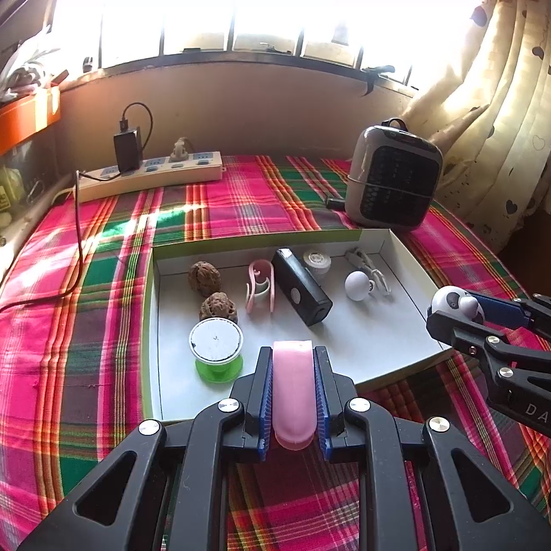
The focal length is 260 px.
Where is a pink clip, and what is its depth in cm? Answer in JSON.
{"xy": [262, 274], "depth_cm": 21.9}
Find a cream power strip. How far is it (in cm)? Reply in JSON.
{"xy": [201, 167], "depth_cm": 34.5}
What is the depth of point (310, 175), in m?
0.429
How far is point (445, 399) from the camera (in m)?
0.177
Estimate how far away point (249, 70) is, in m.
0.374
